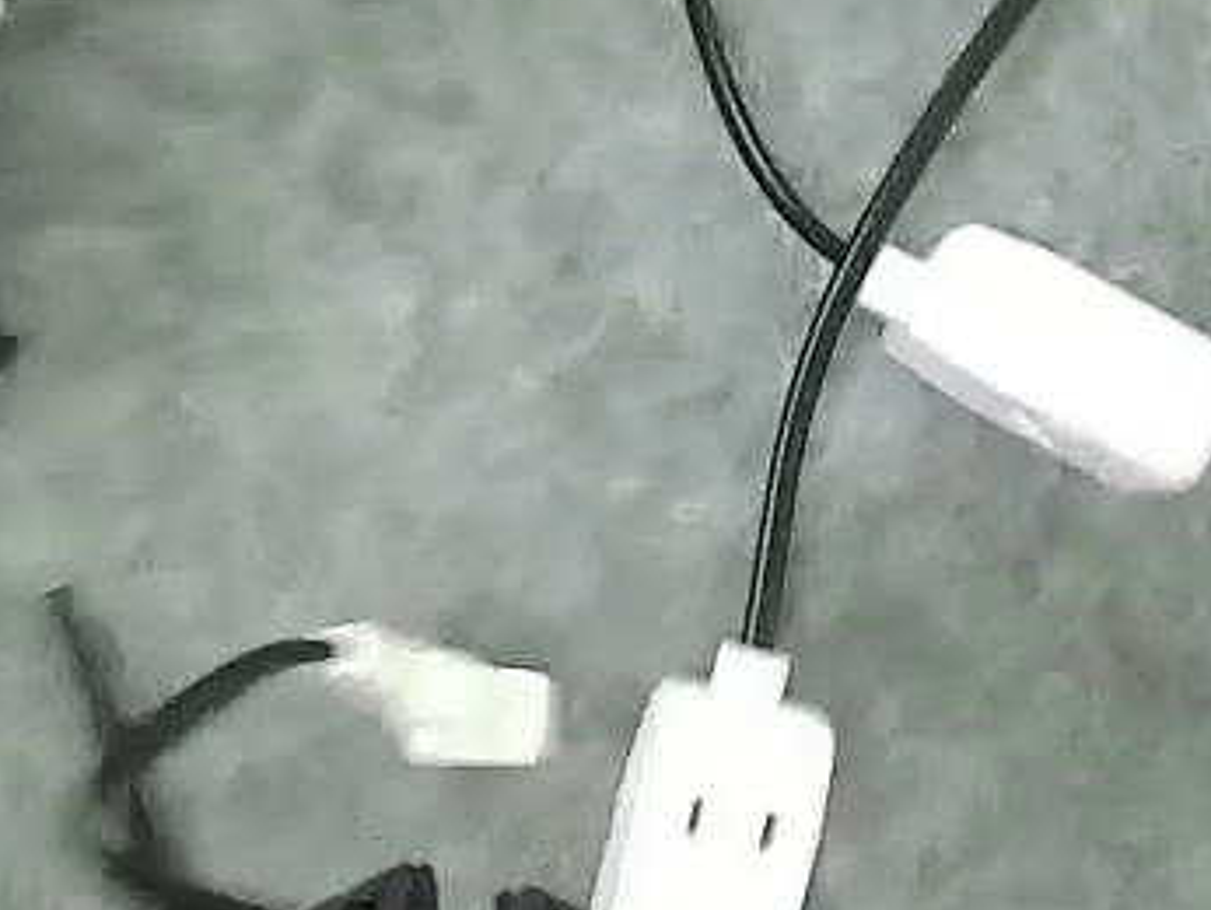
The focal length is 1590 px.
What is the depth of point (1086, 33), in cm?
25.1
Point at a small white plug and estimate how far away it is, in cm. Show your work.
Position in the image: (1076, 365)
Edges: (1008, 427), (1091, 273)
Apparent size = √((1091 − 1008)² + (427 − 273)²) = 175 px
Actual size ≈ 2.5 cm
Distance = focal length × actual size ÷ apparent size = 1590 × 2.5 ÷ 175 = 22.7 cm
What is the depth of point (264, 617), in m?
0.252
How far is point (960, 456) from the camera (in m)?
0.261
